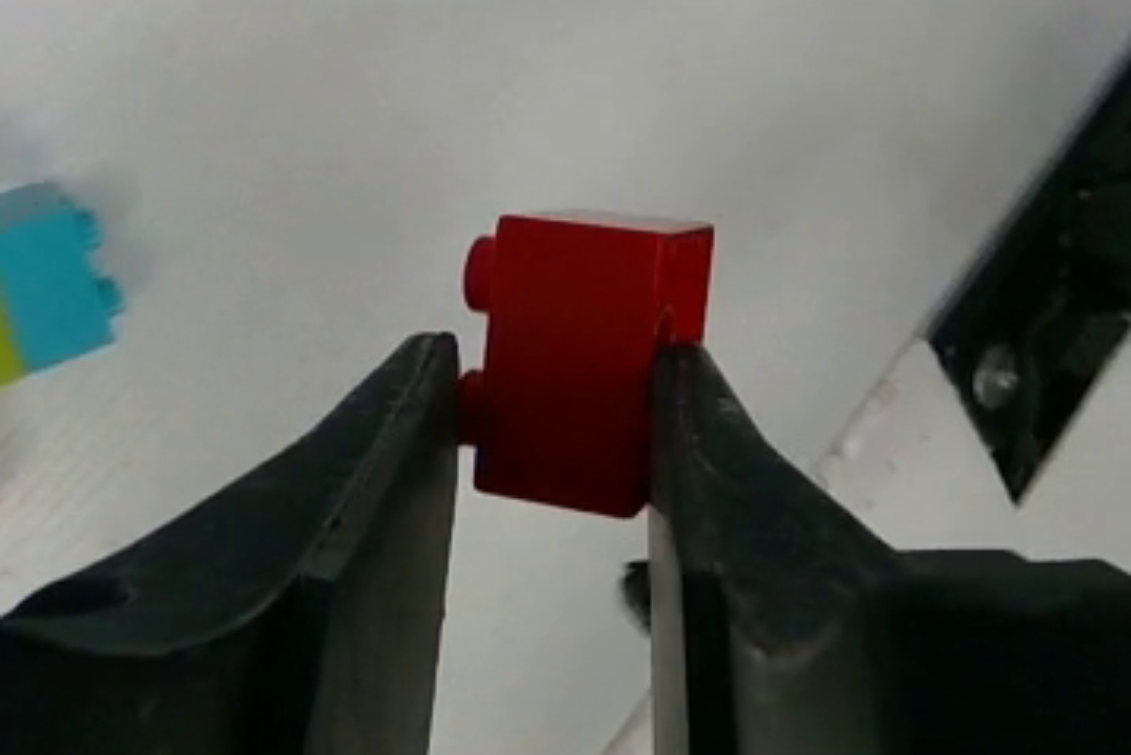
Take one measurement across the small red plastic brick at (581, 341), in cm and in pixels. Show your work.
Actual size: about 3.2 cm
Edges: (566, 505), (593, 216)
Size in the image = sqrt((593 - 566)^2 + (505 - 216)^2) = 290 px
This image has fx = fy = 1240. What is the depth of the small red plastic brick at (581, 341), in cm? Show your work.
Distance = focal length * actual size / size in the image = 1240 * 3.2 / 290 = 13.7 cm
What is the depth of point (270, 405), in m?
0.322
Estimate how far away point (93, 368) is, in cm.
29.1
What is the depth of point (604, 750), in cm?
42.1
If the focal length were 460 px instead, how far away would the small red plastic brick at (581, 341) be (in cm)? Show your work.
Distance = focal length * actual size / size in the image = 460 * 3.2 / 290 = 5.1 cm
